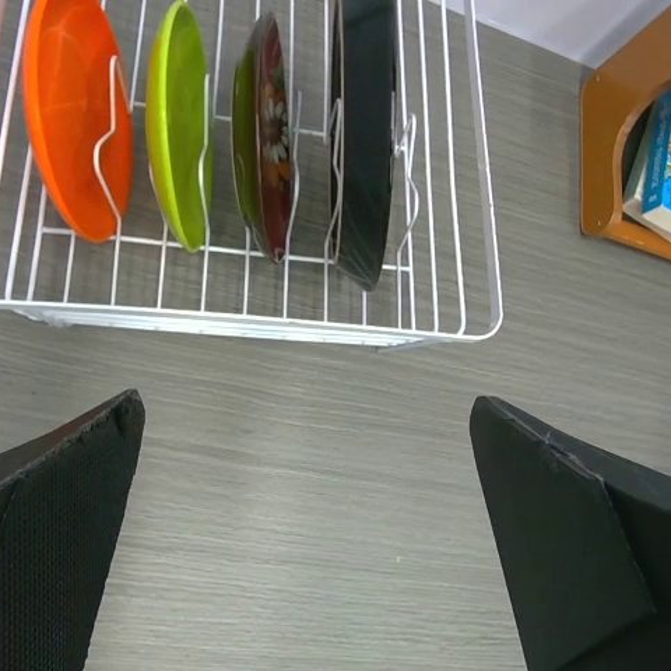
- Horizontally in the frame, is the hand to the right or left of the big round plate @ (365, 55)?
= left
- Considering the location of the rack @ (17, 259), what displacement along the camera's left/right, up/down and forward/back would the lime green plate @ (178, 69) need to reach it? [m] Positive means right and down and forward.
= -0.131, 0.094, 0.074
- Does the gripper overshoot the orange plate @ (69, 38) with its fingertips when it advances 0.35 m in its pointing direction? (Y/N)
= Y
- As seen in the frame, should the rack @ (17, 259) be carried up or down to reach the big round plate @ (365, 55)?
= up
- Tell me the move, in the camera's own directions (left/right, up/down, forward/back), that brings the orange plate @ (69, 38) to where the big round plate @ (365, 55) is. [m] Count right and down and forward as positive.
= 0.162, 0.035, -0.047
